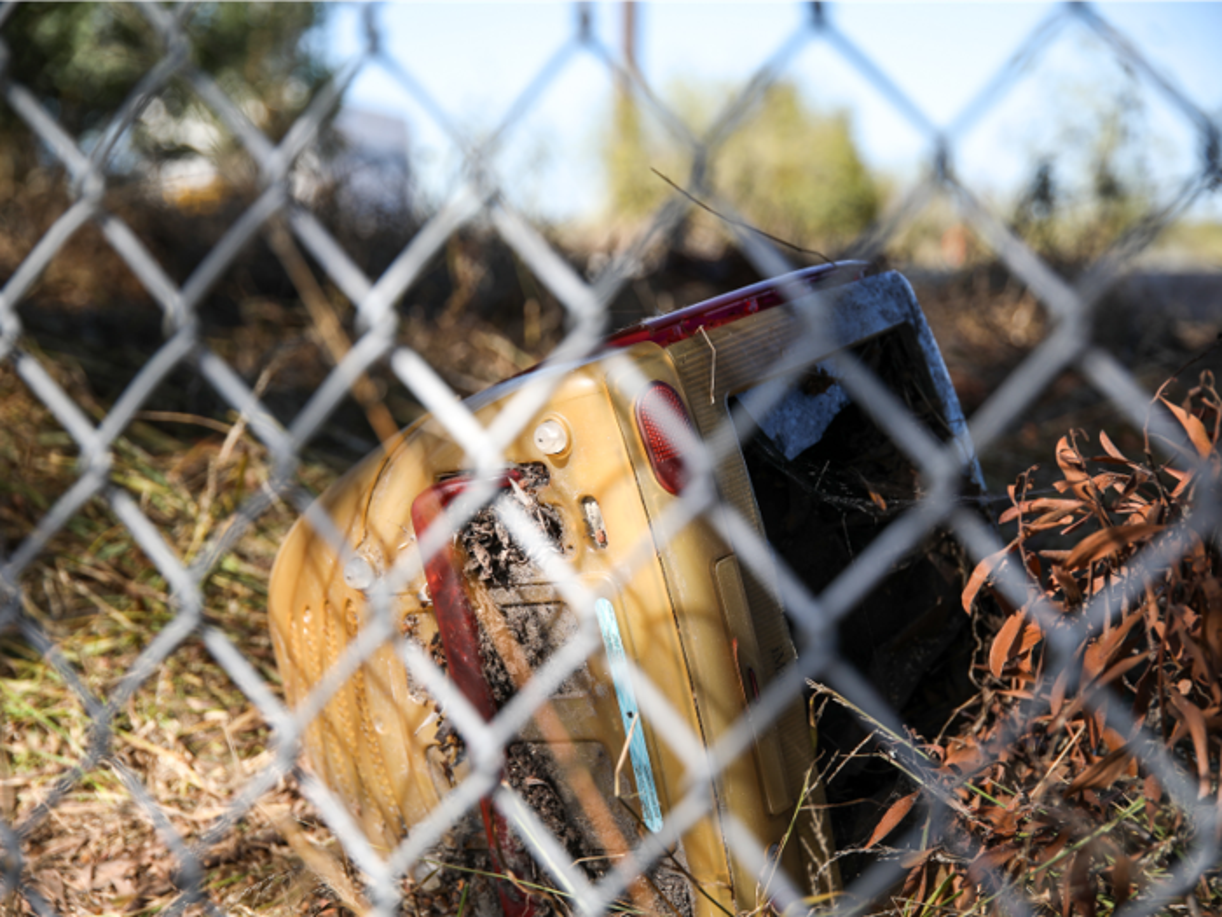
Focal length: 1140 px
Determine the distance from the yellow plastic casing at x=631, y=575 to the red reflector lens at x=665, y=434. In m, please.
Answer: approx. 0.075 metres
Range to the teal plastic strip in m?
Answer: approx. 0.598 metres
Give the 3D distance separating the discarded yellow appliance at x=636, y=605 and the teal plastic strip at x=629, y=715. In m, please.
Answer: approx. 0.061 metres
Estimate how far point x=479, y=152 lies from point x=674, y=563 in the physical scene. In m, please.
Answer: approx. 0.255 metres
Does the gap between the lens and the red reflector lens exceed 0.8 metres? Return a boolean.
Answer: false
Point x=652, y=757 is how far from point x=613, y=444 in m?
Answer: approx. 0.165 metres
